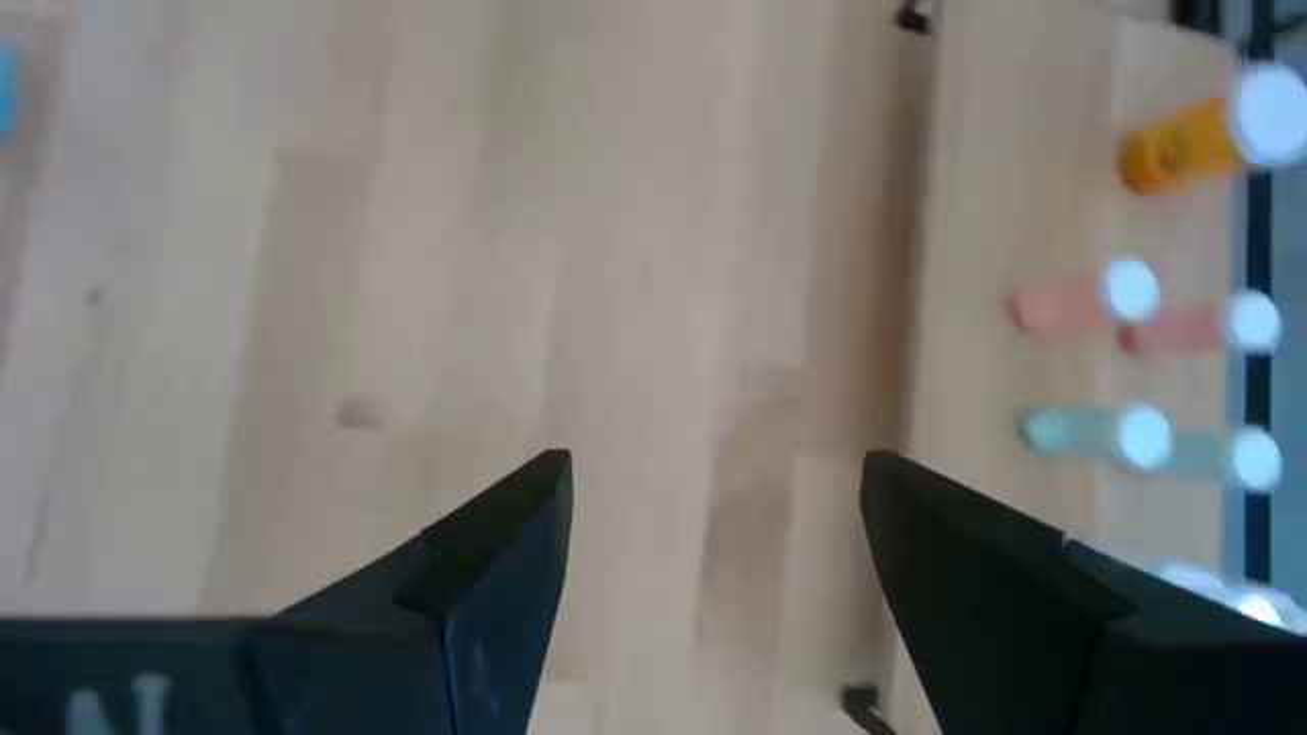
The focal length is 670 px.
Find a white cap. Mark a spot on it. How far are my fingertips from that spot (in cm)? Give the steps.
Where the fingertips would meet: pixel (715, 480), depth ≈ 10.9 cm
White cap: pixel (1269, 101), depth ≈ 31.2 cm
Forward = object depth - fingertip depth = 31.2 - 10.9 = 20.3 cm
Right of the fingertips ≈ 27.9 cm
Down from the fingertips ≈ -14.3 cm
Total distance = sqrt(forward^2 + right^2 + down^2) = sqrt(20.3^2 + 27.9^2 + (-14.3)^2) = 37.3 cm
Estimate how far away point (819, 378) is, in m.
0.374
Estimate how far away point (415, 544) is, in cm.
7.2
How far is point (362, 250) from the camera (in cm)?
32.7
